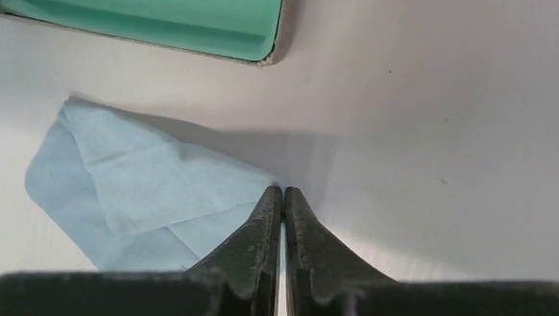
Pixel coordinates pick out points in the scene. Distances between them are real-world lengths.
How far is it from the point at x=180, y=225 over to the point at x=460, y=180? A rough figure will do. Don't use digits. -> One hundred twenty-five millimetres.
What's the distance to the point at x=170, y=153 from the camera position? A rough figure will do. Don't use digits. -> One hundred ninety-three millimetres.
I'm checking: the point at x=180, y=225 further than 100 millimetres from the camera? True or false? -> True.
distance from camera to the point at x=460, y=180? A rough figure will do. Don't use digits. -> One hundred fifty-two millimetres.
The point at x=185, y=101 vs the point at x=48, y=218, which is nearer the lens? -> The point at x=185, y=101.
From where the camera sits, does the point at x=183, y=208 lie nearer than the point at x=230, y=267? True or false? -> False.
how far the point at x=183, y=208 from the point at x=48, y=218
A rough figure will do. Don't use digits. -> Eighty-seven millimetres.
